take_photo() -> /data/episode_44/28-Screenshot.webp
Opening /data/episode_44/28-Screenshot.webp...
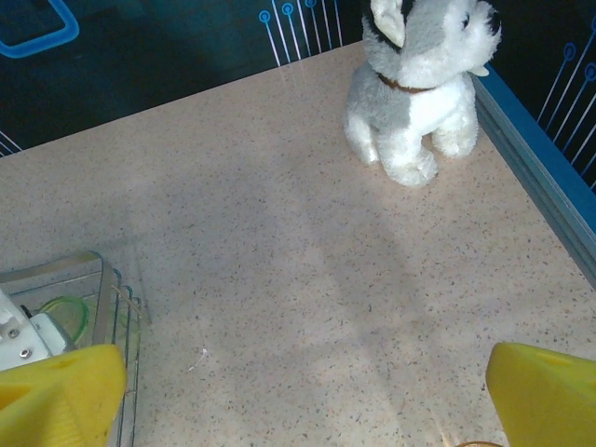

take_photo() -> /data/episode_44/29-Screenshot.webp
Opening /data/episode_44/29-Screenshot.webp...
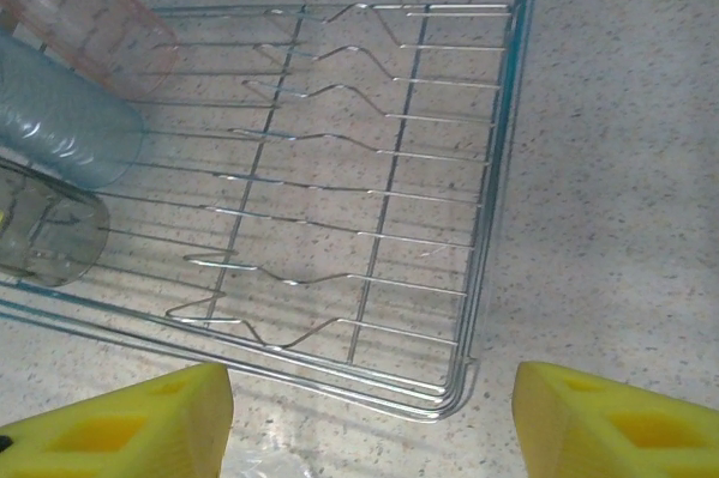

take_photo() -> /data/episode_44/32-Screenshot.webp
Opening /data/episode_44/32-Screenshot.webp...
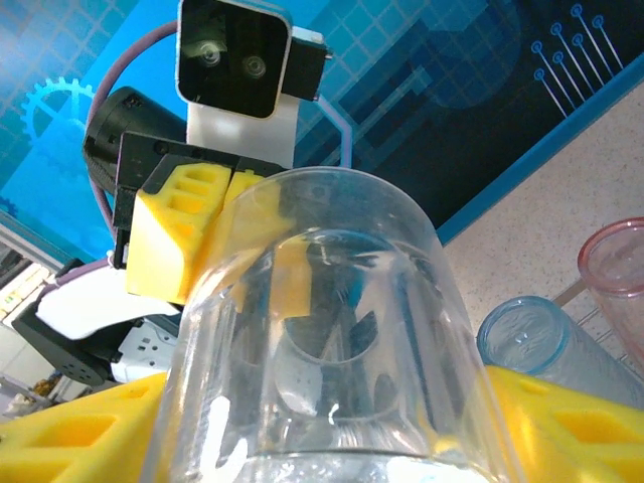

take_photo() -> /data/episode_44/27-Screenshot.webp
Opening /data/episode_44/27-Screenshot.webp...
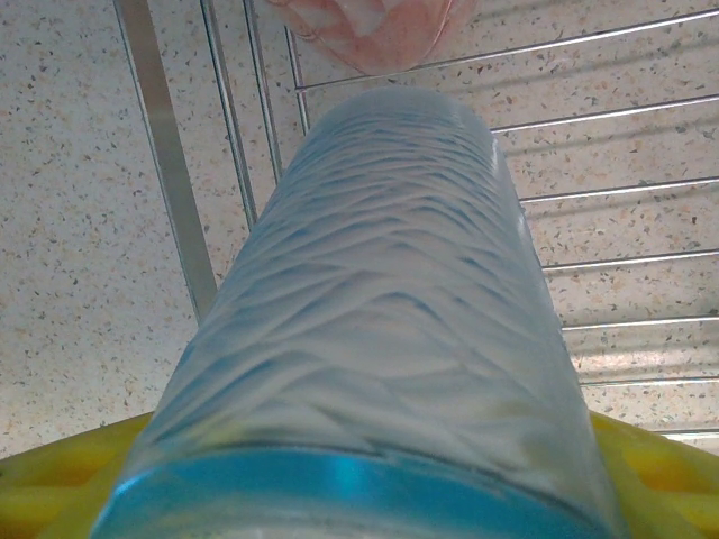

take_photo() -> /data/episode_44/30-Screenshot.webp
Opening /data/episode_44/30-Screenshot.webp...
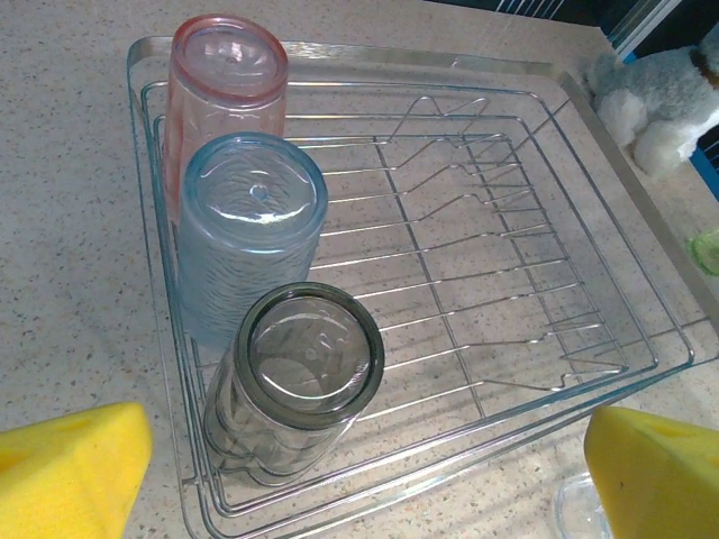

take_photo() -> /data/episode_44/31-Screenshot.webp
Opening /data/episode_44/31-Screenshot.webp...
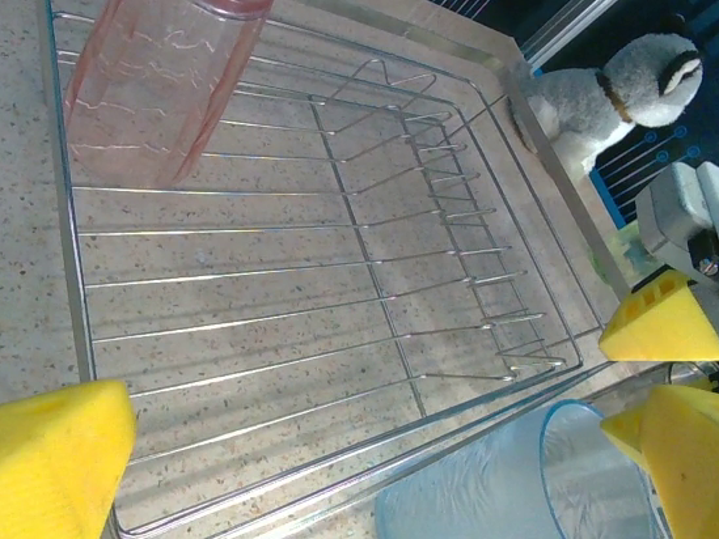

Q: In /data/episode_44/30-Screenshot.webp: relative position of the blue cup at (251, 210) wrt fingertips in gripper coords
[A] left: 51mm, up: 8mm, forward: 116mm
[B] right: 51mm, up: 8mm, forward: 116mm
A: [A]
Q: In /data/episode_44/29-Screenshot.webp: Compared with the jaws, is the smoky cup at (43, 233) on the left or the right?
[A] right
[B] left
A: [B]
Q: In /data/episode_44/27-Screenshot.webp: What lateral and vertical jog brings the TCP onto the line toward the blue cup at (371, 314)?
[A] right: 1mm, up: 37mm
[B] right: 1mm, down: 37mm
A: [A]
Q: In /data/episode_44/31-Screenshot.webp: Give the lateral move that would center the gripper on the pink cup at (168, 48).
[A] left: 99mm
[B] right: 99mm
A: [A]
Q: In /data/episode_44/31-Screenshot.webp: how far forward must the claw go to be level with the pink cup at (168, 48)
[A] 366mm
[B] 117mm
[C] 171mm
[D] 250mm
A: [C]
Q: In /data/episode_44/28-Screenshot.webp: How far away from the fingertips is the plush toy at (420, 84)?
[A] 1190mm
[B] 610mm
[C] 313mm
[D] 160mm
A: [C]
